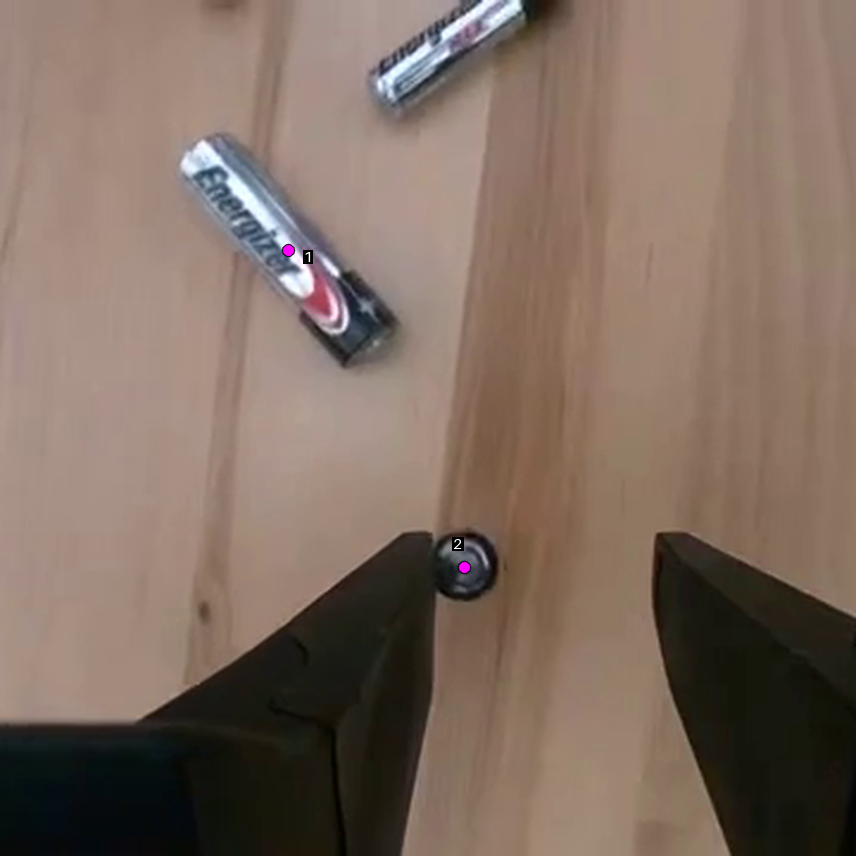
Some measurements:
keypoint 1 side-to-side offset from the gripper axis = left: 1.7 inches
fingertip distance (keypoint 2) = 1.6 inches
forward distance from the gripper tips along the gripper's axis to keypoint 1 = 1.9 inches
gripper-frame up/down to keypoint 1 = up: 1.5 inches
